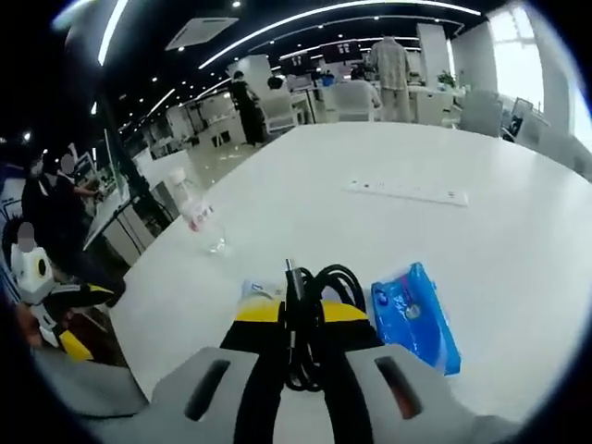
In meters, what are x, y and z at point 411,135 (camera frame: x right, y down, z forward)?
(0.424, -0.317, 0.607)

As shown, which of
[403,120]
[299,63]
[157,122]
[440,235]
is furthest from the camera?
[157,122]

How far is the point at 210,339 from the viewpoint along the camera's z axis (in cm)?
22.3

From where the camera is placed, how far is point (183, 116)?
4383 mm

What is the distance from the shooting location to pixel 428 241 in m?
0.263

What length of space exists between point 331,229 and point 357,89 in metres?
2.056

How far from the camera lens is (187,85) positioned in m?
4.006

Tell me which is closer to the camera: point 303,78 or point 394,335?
point 394,335

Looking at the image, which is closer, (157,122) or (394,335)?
(394,335)

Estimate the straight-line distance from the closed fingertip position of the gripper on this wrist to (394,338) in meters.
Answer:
0.100

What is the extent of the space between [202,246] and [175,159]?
68.32 inches

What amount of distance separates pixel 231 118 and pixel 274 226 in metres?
4.458

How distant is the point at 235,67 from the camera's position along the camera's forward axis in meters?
4.071

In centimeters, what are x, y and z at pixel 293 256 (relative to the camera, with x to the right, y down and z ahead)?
(-0.9, 6.2, 31.5)

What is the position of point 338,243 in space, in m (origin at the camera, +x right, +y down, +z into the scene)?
(0.063, 0.040, 0.312)

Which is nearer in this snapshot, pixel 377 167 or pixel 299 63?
pixel 377 167

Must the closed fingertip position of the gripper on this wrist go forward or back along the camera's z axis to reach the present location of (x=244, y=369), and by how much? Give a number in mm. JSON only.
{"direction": "back", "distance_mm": 76}

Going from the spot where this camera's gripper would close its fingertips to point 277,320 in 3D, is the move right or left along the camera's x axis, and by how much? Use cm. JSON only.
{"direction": "left", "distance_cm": 2.2}

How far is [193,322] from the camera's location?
0.248 meters

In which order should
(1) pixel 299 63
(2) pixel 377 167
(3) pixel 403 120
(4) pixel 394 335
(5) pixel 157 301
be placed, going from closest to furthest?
1. (4) pixel 394 335
2. (5) pixel 157 301
3. (2) pixel 377 167
4. (3) pixel 403 120
5. (1) pixel 299 63

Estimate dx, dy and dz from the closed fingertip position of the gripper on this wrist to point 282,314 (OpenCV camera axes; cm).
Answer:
(-2.0, -0.5, -3.3)

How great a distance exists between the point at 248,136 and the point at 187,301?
142.36 inches

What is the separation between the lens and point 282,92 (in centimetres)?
244.3

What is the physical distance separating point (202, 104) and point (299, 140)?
18.193 feet

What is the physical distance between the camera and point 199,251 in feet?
1.255

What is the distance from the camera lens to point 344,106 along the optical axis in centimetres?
192.5

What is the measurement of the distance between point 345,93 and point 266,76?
13.039 ft
